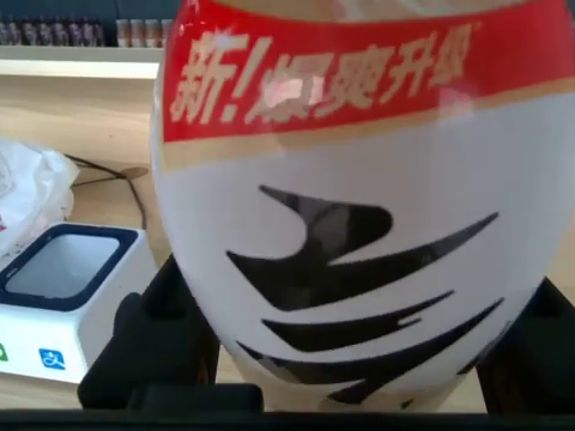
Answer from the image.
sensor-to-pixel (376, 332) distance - 0.065 m
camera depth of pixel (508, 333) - 0.075 m
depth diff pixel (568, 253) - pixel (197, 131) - 0.353 m
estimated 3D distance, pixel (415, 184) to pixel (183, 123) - 0.035 m
